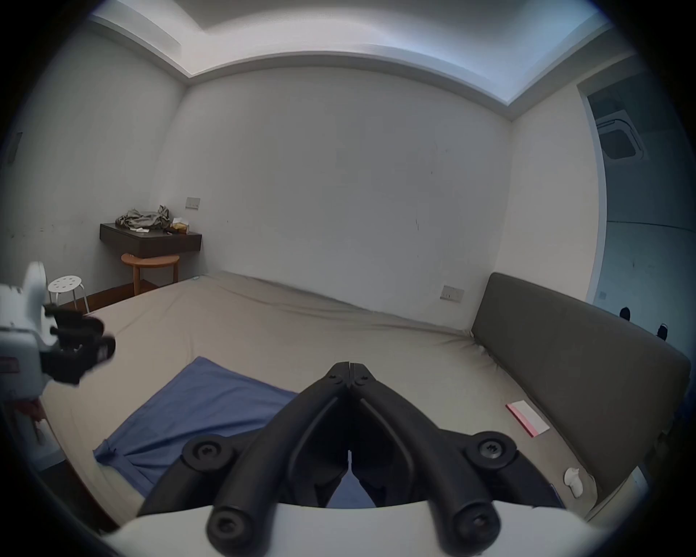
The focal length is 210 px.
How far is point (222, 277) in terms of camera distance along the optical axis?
128.9 cm

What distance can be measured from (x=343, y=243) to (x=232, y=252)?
34.06 inches

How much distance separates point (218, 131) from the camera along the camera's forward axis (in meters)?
1.234

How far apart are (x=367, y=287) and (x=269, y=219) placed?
0.842 meters

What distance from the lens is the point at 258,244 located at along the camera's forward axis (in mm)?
1402

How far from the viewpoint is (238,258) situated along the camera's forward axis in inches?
56.46

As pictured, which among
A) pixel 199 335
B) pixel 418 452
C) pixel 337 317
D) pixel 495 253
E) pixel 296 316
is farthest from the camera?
pixel 495 253

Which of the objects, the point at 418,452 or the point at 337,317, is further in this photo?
the point at 337,317

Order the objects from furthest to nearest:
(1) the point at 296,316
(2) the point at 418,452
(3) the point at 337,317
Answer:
(3) the point at 337,317 > (1) the point at 296,316 > (2) the point at 418,452

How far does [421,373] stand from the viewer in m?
0.777

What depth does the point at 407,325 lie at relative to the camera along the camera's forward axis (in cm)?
128.2

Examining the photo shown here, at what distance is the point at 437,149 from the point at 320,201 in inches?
36.30

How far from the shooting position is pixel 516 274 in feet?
3.473

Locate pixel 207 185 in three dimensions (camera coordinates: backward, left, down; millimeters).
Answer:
(-1335, 1157, -777)

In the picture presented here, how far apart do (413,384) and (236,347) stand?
0.670 m

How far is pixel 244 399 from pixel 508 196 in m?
1.959

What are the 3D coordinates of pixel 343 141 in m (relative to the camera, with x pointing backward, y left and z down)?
(-1.223, 0.026, -0.949)

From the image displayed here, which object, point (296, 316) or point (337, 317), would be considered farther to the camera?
point (337, 317)

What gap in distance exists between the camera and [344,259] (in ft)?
4.531

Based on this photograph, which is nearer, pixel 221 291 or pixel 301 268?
pixel 221 291

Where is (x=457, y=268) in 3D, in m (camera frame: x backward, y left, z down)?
(-1.341, -0.786, -0.076)

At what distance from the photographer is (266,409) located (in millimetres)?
439

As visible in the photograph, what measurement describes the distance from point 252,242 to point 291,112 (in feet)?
3.447
